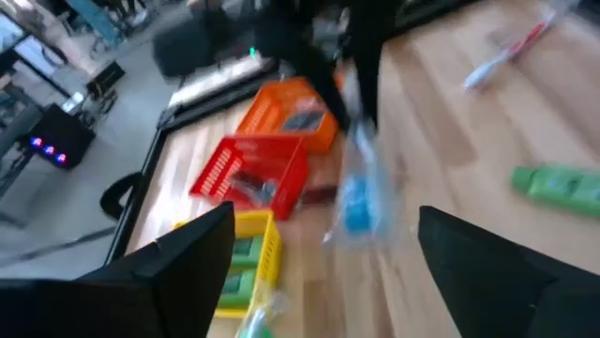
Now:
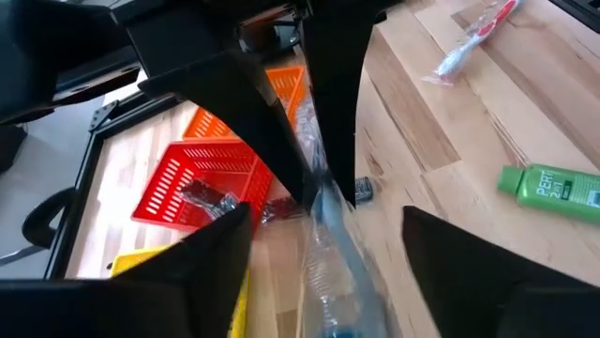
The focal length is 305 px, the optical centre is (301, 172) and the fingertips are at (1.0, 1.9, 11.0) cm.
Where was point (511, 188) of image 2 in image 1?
[521, 185]
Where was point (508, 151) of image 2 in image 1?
[524, 153]
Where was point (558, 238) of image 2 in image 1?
[562, 230]
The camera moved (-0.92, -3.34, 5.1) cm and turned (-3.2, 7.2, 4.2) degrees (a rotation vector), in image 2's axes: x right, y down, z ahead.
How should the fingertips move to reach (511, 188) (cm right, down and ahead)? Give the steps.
Match in image 1: (521, 185)
Lens distortion: small
With the camera's turn undone = (521, 185) rotated by (3.2, -7.2, -4.2) degrees = (467, 154)
Parallax in x = 467 − 511 = -44 px
Pixels from centre = 467 − 301 = 166 px
Depth = (focal length × move right − pixels from centre × move ahead) ÷ parallax = (305 × (-0.92) − 166 × 5.1) ÷ (-44) = (-280.6 − 846.6) ÷ (-44) = -1127.2 ÷ (-44) = 25.6 cm
Right of the camera ≈ 17.8 cm
Down from the camera ≈ 1.4 cm
Offset = (right, down, depth) − fingertips = (17.8, 1.4, 25.6) − (1.0, 1.9, 11.0) = (16.8, -0.5, 14.6) cm
Between the fingers? no
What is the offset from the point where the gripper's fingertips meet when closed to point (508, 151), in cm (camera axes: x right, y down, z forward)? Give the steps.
Match in image 1: (524, 153)
Lens distortion: small
With the camera's turn undone = (524, 153) rotated by (3.2, -7.2, -4.2) degrees = (469, 124)
Parallax in x = 469 − 508 = -39 px
Pixels from centre = 469 − 301 = 168 px
Depth = (focal length × move right − pixels from centre × move ahead) ÷ parallax = (305 × (-0.92) − 168 × 5.1) ÷ (-39) = (-280.6 − 856.8) ÷ (-39) = -1137.4 ÷ (-39) = 29.2 cm
Right of the camera ≈ 20.1 cm
Down from the camera ≈ -2.0 cm
Offset = (right, down, depth) − fingertips = (20.1, -2.0, 29.2) − (1.0, 1.9, 11.0) = (19.1, -3.9, 18.2) cm
Between the fingers? no
